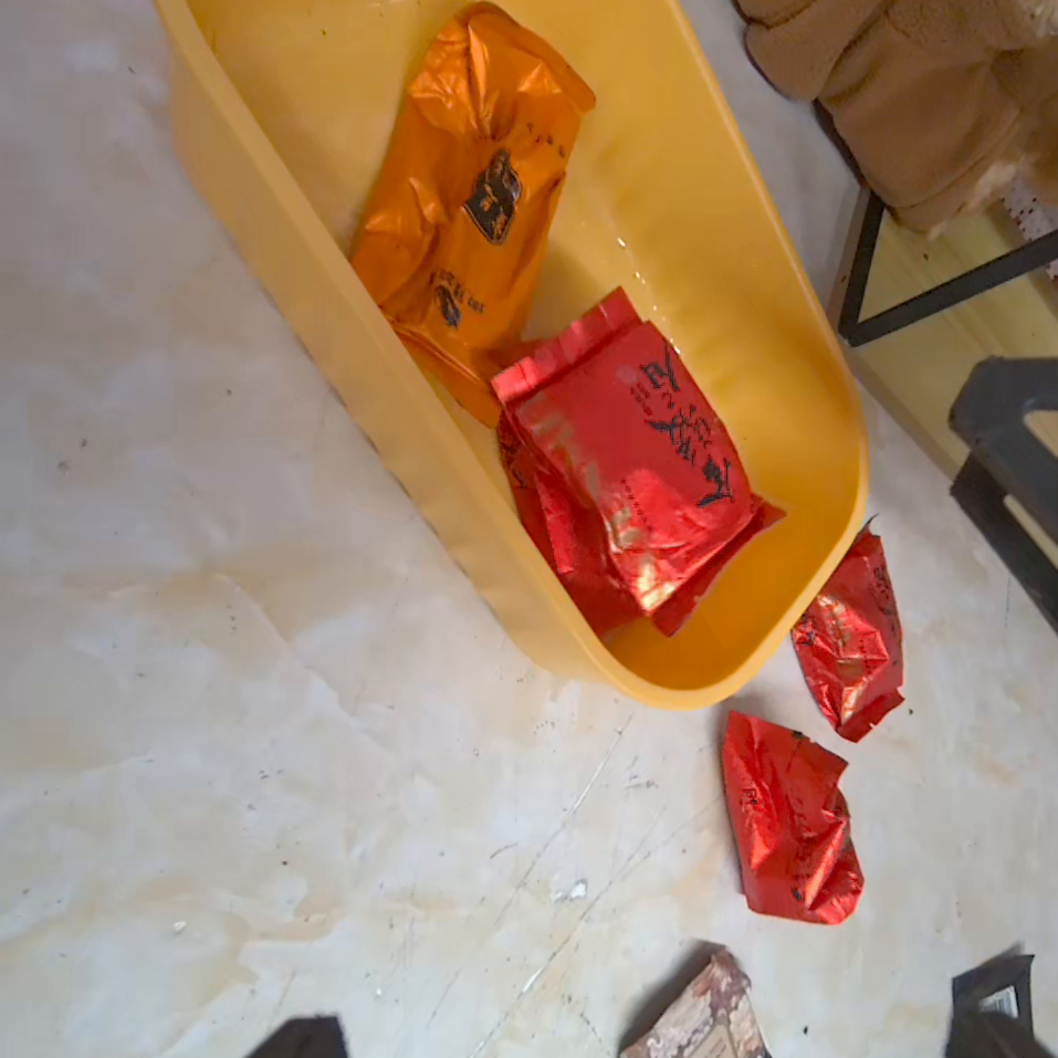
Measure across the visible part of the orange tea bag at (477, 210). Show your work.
True size ≈ 5.6 cm
Opposite edges: (377, 180), (547, 232)
Size in pixels = √((547 − 377)² + (232 − 180)²) = 178 px
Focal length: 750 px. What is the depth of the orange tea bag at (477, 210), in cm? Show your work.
Depth = focal length × true size / size in pixels = 750 × 5.6 / 178 = 23.6 cm
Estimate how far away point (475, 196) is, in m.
0.246
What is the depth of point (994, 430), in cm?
16.8
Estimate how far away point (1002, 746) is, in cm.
46.8
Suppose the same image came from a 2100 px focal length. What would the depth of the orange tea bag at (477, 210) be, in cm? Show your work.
Depth = focal length × true size / size in pixels = 2100 × 5.6 / 178 = 66.1 cm
